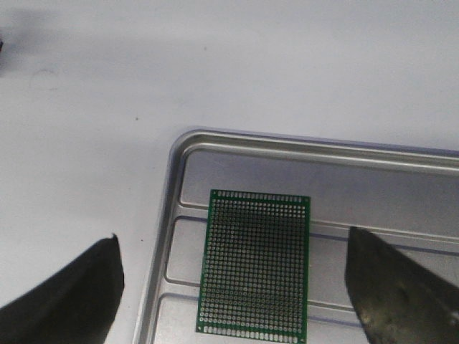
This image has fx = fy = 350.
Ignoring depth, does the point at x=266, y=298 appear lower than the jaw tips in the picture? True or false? True.
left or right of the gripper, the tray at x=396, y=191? Going by the photo, right.
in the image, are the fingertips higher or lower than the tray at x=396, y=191 The fingertips are lower in the image.
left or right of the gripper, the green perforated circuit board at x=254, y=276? Going by the photo, right.
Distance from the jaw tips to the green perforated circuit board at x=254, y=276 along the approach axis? Approximately 0.068 metres.
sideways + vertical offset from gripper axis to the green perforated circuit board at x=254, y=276 Move the gripper 0.012 metres right and 0.059 metres down.
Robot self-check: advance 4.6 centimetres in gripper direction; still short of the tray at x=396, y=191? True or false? true
